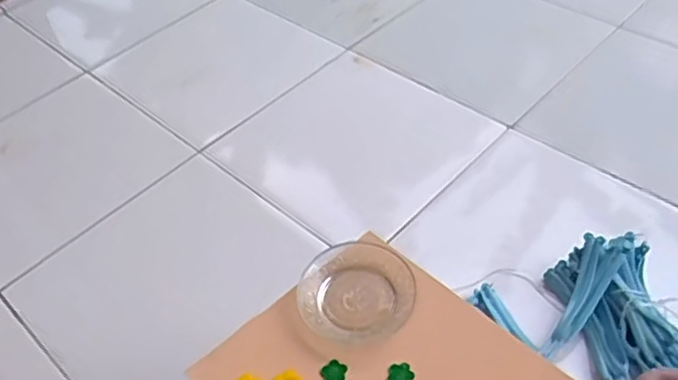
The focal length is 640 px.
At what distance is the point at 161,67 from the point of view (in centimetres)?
139.1

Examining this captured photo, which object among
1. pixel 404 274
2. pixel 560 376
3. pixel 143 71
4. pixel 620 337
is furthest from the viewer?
pixel 143 71

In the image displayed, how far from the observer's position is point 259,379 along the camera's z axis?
1.923ft

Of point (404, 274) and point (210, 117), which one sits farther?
point (210, 117)

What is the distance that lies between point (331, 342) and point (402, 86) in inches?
29.04

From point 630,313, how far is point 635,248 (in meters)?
0.088

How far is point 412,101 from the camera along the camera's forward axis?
126.4 centimetres

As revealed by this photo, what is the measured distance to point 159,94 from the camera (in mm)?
1424

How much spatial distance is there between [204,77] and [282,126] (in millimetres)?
256

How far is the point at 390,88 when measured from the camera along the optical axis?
126.5 centimetres

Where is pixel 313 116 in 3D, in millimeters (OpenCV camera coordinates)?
(-59, -170, 1479)

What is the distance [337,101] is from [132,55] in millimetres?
459

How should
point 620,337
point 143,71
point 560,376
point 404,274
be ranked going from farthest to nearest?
1. point 143,71
2. point 620,337
3. point 404,274
4. point 560,376

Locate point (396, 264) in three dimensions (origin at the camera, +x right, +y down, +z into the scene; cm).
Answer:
(5.7, 7.4, 63.6)

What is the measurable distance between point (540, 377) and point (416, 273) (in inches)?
5.73

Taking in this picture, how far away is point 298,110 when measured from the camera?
147.8 centimetres

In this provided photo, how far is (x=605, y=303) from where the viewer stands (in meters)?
0.826

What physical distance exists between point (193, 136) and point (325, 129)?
305mm

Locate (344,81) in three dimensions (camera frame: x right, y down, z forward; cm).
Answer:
(1.1, -22.4, 131.3)

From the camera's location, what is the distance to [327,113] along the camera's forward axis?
4.744 feet

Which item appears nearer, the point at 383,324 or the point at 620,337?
the point at 383,324

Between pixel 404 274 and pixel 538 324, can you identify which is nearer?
pixel 404 274

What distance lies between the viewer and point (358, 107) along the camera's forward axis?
4.523ft
